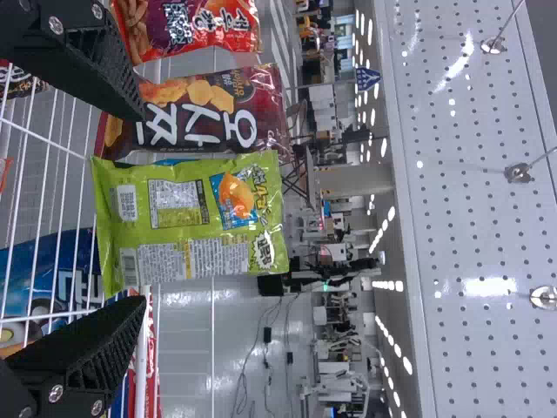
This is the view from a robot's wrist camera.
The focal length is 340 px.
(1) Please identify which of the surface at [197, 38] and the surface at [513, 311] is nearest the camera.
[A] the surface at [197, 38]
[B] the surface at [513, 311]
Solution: [B]
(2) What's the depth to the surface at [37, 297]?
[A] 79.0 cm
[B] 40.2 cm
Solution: [B]
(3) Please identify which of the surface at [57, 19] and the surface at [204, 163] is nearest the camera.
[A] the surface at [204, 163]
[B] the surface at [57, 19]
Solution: [B]
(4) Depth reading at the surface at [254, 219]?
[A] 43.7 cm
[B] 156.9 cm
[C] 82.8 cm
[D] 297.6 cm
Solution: [A]
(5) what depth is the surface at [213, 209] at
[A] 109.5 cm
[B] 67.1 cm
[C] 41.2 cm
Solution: [C]
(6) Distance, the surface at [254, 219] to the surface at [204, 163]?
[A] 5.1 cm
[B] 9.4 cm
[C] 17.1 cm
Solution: [B]
